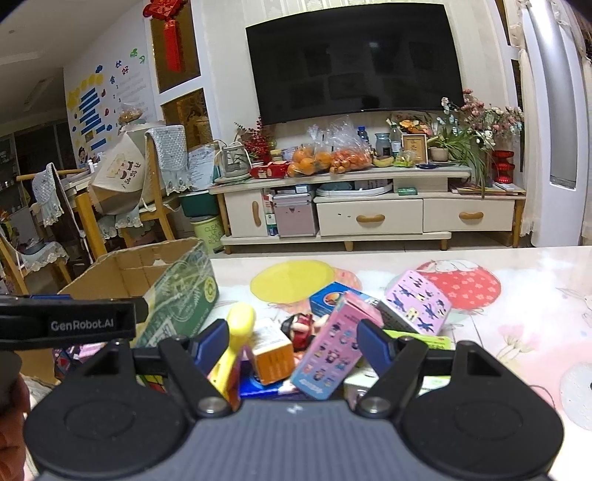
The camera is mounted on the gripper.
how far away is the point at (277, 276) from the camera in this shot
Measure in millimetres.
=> 461
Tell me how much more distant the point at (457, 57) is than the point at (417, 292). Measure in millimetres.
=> 790
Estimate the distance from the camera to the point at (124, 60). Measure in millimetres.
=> 1485
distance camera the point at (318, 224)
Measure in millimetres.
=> 1481
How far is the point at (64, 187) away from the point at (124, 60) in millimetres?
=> 1218
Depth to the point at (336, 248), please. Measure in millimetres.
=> 1498
